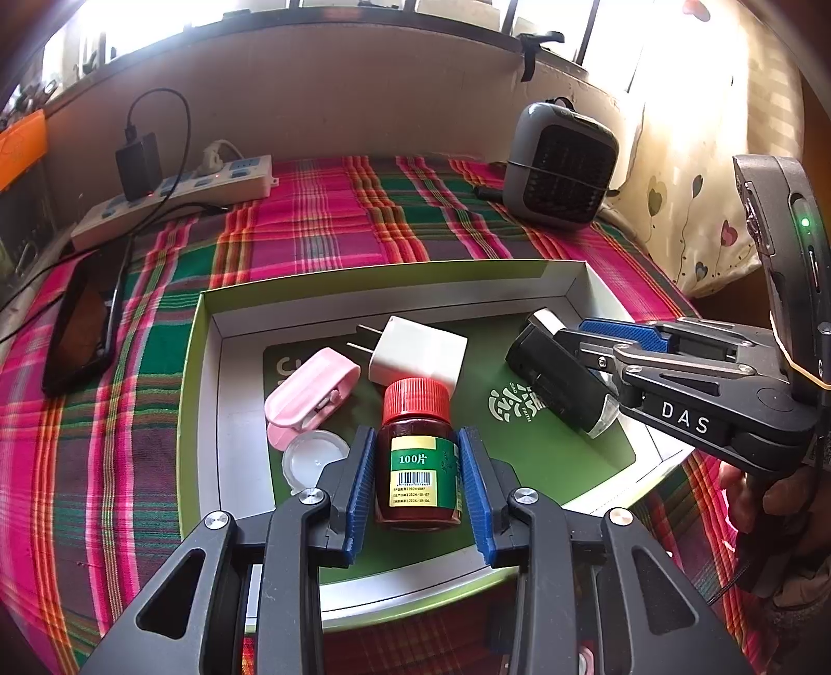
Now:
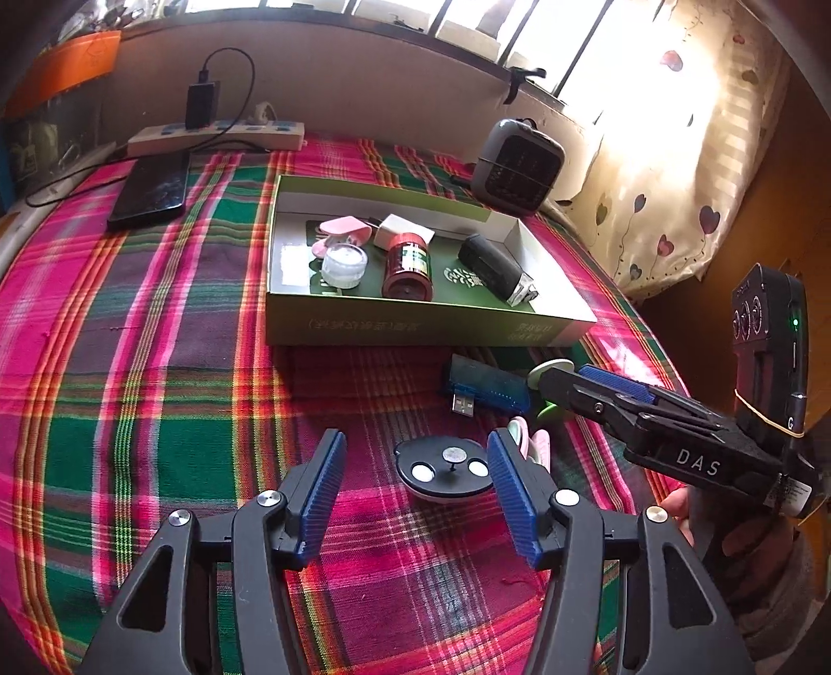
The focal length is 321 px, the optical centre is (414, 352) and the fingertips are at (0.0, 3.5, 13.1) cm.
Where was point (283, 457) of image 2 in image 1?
out of view
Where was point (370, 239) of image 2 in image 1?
[360, 378]
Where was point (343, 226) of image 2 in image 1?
[307, 401]
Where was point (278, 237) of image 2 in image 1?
[224, 402]
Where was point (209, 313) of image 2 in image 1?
[161, 559]
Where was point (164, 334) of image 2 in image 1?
[127, 583]
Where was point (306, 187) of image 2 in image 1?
[253, 298]
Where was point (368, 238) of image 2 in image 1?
[357, 379]
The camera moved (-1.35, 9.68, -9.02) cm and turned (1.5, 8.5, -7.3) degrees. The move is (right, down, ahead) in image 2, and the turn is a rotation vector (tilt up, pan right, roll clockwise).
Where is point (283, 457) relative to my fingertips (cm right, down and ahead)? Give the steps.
In image 1: out of view, so can't triangulate
Depth by eye ≈ 12.5 cm
Right of the camera ≈ -5.7 cm
Down from the camera ≈ 4.5 cm
Offset = (right, down, depth) - fingertips = (-5.7, 4.5, 12.5) - (0.0, 3.5, 13.1) = (-5.7, 1.0, -0.6) cm
Between the fingers? no
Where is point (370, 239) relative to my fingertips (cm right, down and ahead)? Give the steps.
In image 1: (360, 378)
Lens distortion: small
Without the rotation = (360, 378) rotated by (-1.5, -8.5, 7.3) degrees = (306, 377)
Disparity in y = 377 - 239 = 138 px
Pixels from centre = 377 - 352 = 25 px
Depth = (focal length * move down - pixels from centre * move ahead) / disparity = (321 * 9.68 - 25 * (-9.02)) / 138 = (3107.28 - (-225.5)) / 138 = 3332.78 / 138 = 24.2 cm
Right of the camera ≈ -3.6 cm
Down from the camera ≈ -9.1 cm
Offset = (right, down, depth) - fingertips = (-3.6, -9.1, 24.2) - (0.0, 3.5, 13.1) = (-3.6, -12.6, 11.1) cm
Between the fingers? no
